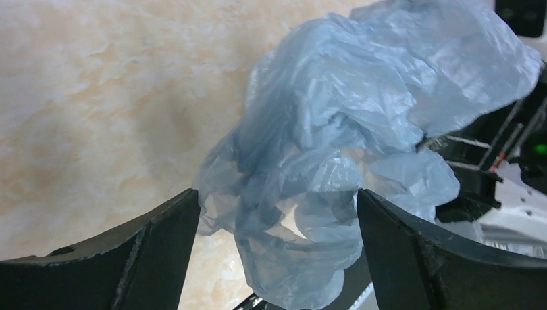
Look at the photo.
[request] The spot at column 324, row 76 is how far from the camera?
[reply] 14.5 centimeters.
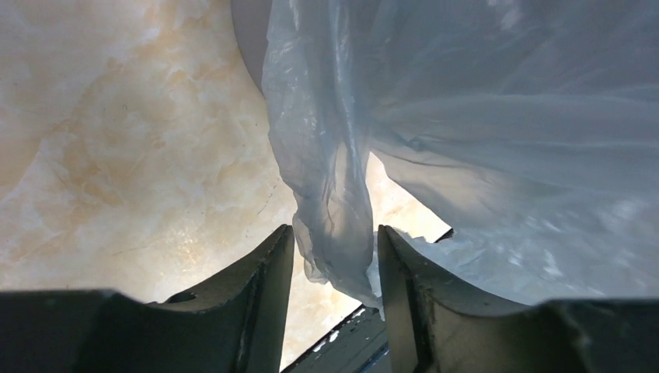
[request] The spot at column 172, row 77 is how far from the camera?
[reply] 21.7 centimeters.
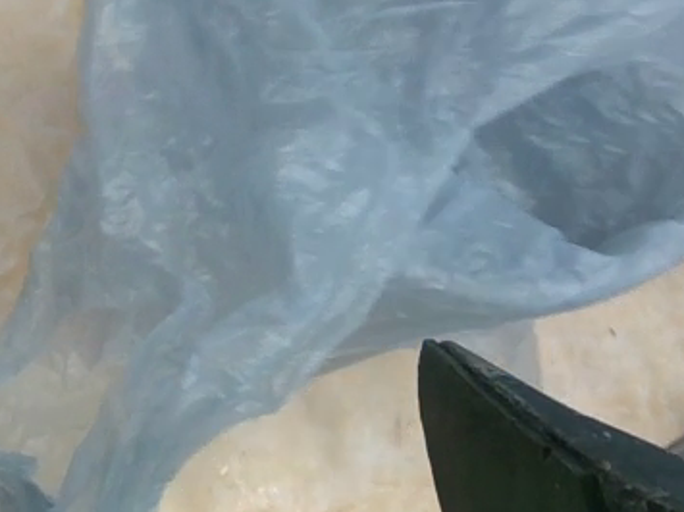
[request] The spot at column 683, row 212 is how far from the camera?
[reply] 32.1 centimeters.
